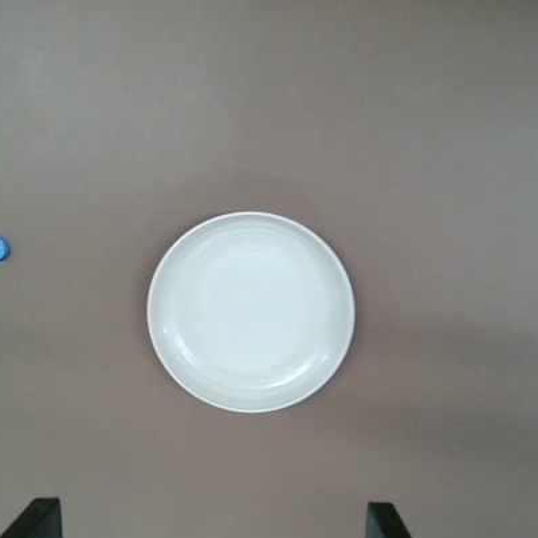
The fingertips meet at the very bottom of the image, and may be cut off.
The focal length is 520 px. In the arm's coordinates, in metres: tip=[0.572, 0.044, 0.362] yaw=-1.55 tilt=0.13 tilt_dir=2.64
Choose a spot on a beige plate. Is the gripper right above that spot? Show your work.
Beige plate: at (251, 310)
Where the gripper would land: (261, 303)
Gap right in the picture ≈ -0.010 m
Gap up in the picture ≈ -0.007 m
Picture right, in the arm's axes = (cos(yaw), sin(yaw)) = (cos(-1.55), sin(-1.55)) = (0.021, -1.000)
Picture up, in the arm's axes = (-sin(yaw), cos(yaw)) = (1.000, 0.021)
Move = gap right × picture right + gap up × picture up = -0.010 × (0.021, -1.000) + (-0.007) × (1.000, 0.021) = (-0.007, 0.010) m
New position = tip + move = (0.572, 0.044) + (-0.007, 0.010) = (0.565, 0.054) m
Distance to move = √((-0.007)² + 0.010²) = 0.012 m
Lined up (within 0.02 m)? 0.012 < 0.02, so yes
